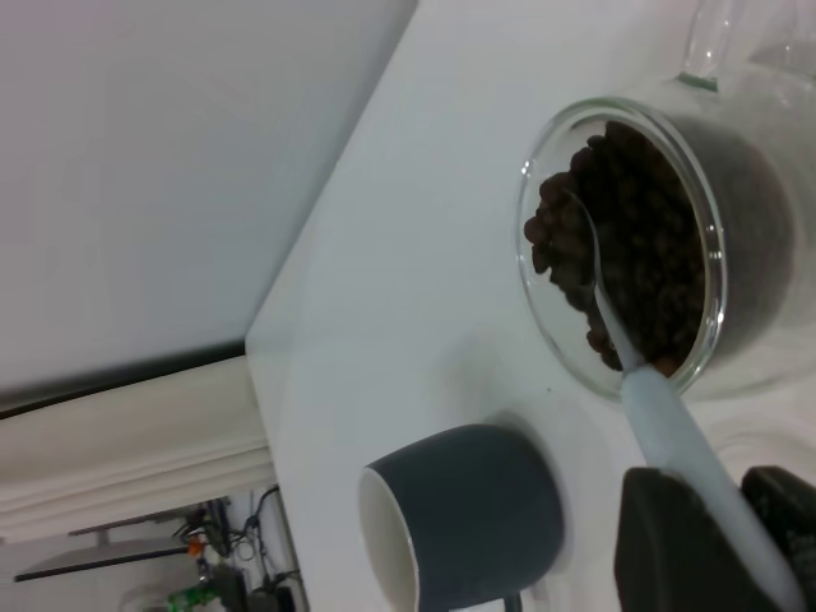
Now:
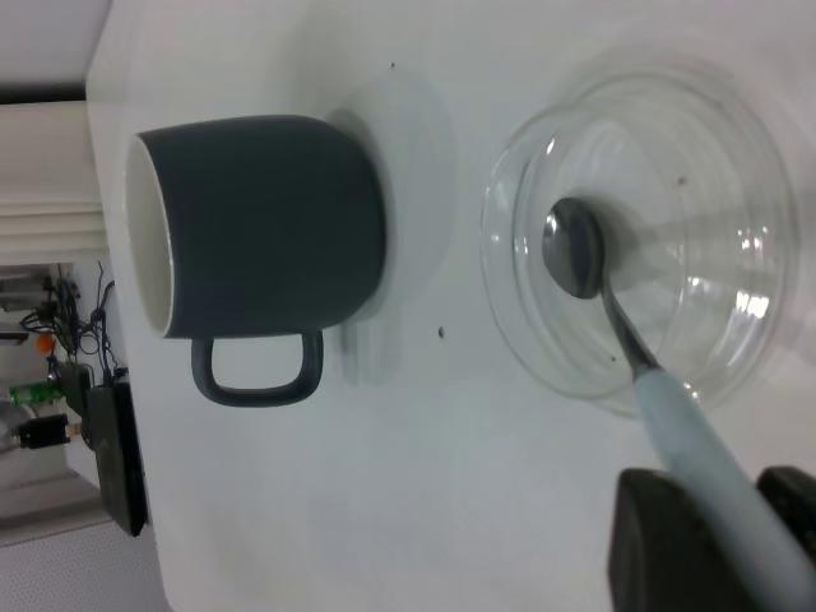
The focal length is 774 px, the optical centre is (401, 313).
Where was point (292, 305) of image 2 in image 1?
[501, 582]
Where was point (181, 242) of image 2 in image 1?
[420, 554]
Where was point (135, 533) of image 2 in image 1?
out of view
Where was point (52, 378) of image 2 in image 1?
[205, 580]
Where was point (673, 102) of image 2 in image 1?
[781, 459]
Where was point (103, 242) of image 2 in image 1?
[271, 472]
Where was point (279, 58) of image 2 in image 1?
[443, 362]
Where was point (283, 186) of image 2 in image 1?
[482, 493]
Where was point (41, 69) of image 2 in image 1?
[210, 339]
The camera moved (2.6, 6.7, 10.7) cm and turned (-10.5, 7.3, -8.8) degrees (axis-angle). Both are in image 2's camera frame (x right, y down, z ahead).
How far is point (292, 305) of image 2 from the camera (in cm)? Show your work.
Same point in image 1: (501, 582)
Lens distortion: small
Corrected for the turn = (501, 582) rotated by (10.5, -7.3, 8.8) degrees = (370, 434)
Parallax in y = 434 - 305 = 129 px
Pixels from centre = 434 - 313 = 121 px
Depth = (focal length × move down - pixels from centre × move ahead) / parallax = (774 × 6.7 - 121 × 10.7) / 129 = (5185.8 - 1294.7) / 129 = 3891.1 / 129 = 30.2 cm
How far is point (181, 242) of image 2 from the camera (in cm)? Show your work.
Same point in image 1: (420, 554)
Lens distortion: small
Corrected for the turn = (420, 554) rotated by (10.5, -7.3, 8.8) degrees = (297, 399)
Parallax in y = 399 - 242 = 157 px
Pixels from centre = 399 - 313 = 86 px
Depth = (focal length × move down - pixels from centre × move ahead) / parallax = (774 × 6.7 - 86 × 10.7) / 157 = (5185.8 - 920.2) / 157 = 4265.6 / 157 = 27.2 cm
